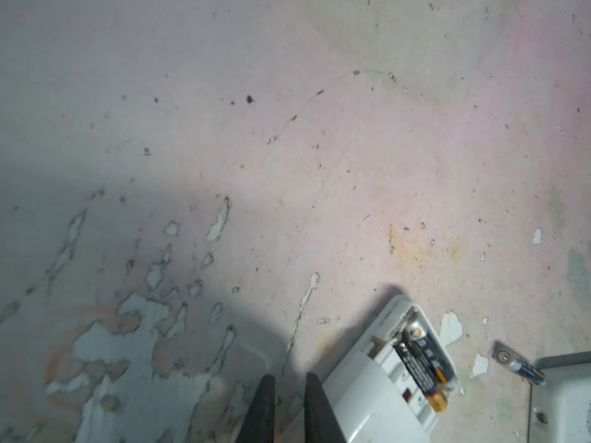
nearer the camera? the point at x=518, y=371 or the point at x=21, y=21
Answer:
the point at x=21, y=21
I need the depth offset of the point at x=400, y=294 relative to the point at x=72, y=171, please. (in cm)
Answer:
approx. 5.0 centimeters
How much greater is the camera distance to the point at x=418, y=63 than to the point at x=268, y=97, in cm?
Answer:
approx. 3.5 centimeters
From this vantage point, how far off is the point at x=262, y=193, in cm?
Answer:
approx. 9.8 centimeters
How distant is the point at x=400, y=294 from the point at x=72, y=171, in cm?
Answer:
approx. 13.9 centimeters
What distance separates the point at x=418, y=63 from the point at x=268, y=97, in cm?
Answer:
approx. 8.7 centimeters
